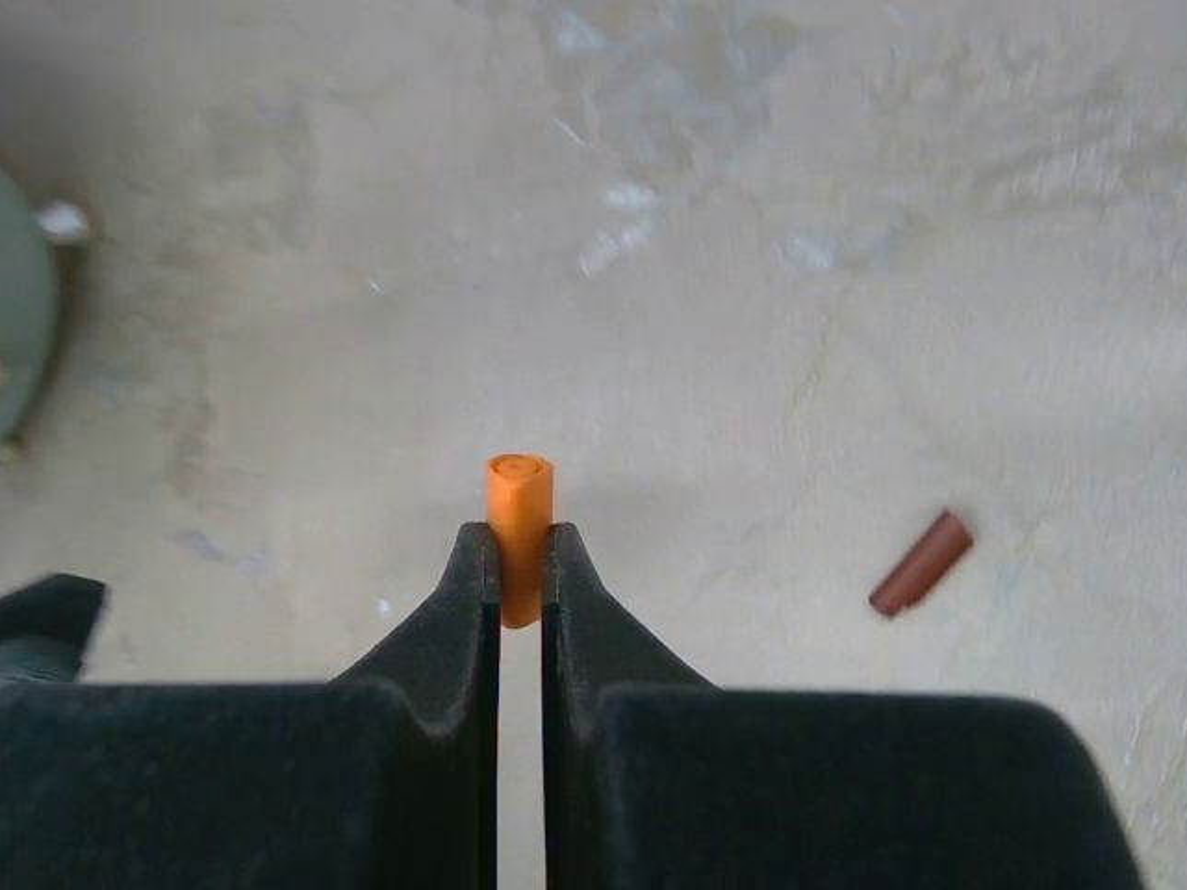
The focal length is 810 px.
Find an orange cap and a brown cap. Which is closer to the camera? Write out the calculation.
Orange cap: at (520, 497), depth ≈ 13.5 cm
Brown cap: at (920, 562), depth ≈ 27.1 cm
Compare the depths: 13.5 < 27.1
Closer to the camera: orange cap
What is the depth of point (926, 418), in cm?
27.5
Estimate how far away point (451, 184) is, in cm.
35.5
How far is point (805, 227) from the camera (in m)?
0.29
